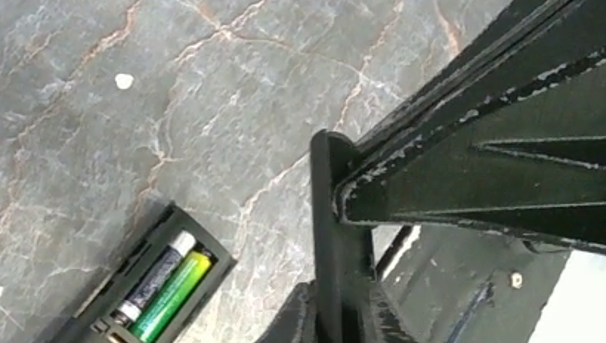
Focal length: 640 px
Which is nearer to the camera, would you say: the spot at pixel [59, 256] or the spot at pixel [382, 17]?
Answer:
The spot at pixel [59, 256].
Does the spot at pixel [429, 278] sit beyond the 52 cm mark from the camera?
Answer:
No.
At what distance from the camera does the spot at pixel [451, 76] appear, in centimetres?
Answer:
13.9 cm.
Report the depth value at the spot at pixel [166, 187]. Report lengths in centimetres.
Answer:
27.9 cm.
